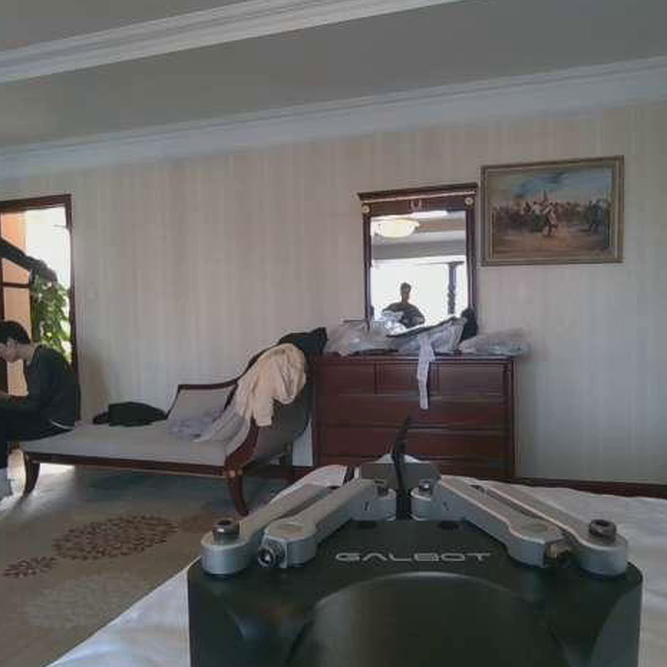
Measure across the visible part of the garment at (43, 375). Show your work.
Actual size ≈ 41.7 cm
Edge pixels: (33, 412), (51, 349)
Size in pixels = √((51 − 33)² + (412 − 349)²) = 66 px
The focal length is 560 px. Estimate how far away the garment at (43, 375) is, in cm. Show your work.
Distance from the camera = focal length × actual size ÷ size in pixels = 560 × 41.7 ÷ 66 = 353.8 cm
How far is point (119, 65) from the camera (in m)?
3.04
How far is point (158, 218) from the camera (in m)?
4.16
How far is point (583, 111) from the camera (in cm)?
329.4
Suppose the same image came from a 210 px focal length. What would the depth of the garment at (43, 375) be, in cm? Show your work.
Distance from the camera = focal length × actual size ÷ size in pixels = 210 × 41.7 ÷ 66 = 132.7 cm
